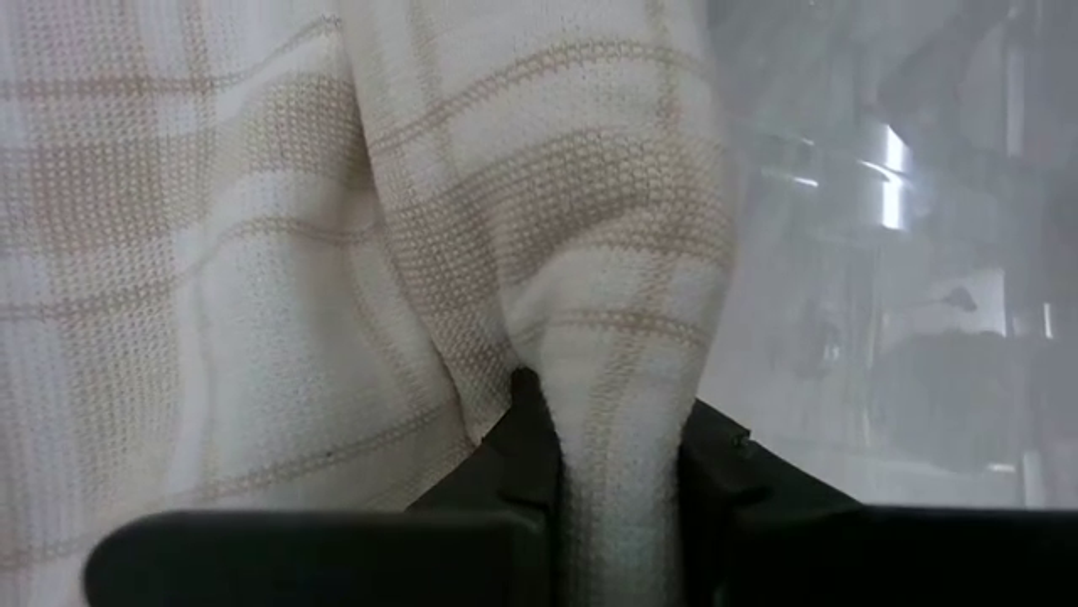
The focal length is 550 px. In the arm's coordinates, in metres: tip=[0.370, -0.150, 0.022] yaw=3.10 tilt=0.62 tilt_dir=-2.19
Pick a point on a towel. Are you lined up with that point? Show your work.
Towel: at (615, 447)
Going straight down, the gripper lands at: (547, 404)
Offset right in the image ≈ -0.013 m (measured parallel to the ground, though from here the point appears right of the landing spot)
Offset up in the image ≈ -0.005 m
Image right, in the arm's axes = (cos(yaw), sin(yaw)) = (cos(3.10), sin(3.10)) = (-0.999, 0.042)
Image up, in the arm's axes = (-sin(yaw), cos(yaw)) = (-0.042, -0.999)
Move = offset right × image right + offset up × image up = -0.013 × (-0.999, 0.042) + (-0.005) × (-0.042, -0.999) = (0.013, 0.004) m
New position = tip + move = (0.370, -0.150) + (0.013, 0.004) = (0.383, -0.146) m
Length of the move = √(0.013² + 0.004²) = 0.014 m
Lined up (within 0.02 m)? 0.014 < 0.02, so yes
